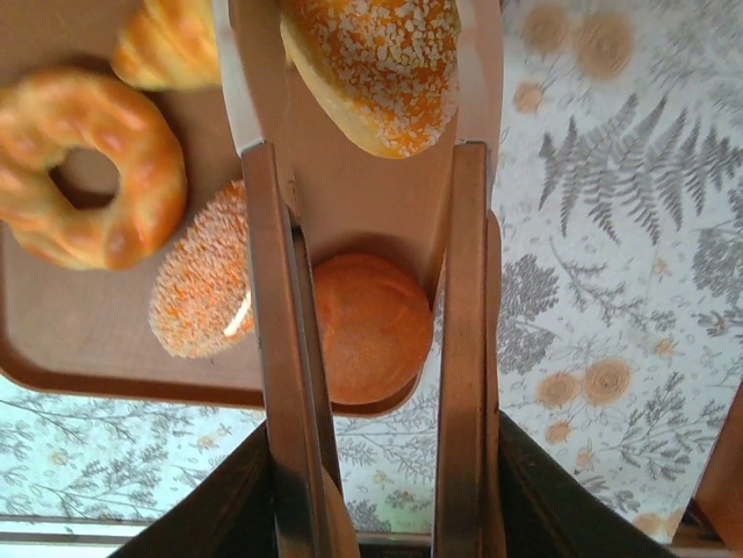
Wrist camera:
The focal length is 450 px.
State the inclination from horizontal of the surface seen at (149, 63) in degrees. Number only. 32
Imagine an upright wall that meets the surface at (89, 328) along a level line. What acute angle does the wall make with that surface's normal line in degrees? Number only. 1
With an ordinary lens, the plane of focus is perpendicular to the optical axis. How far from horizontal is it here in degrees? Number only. 17
